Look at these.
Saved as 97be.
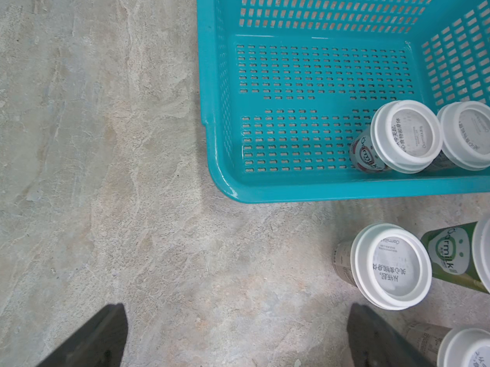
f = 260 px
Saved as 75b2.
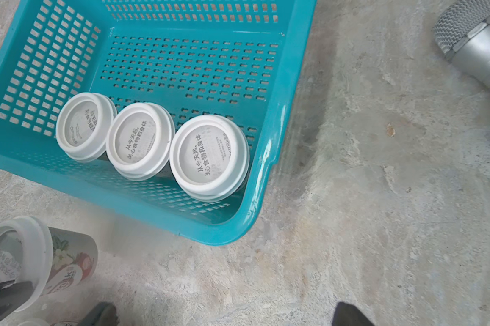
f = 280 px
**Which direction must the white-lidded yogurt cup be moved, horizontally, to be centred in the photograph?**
right

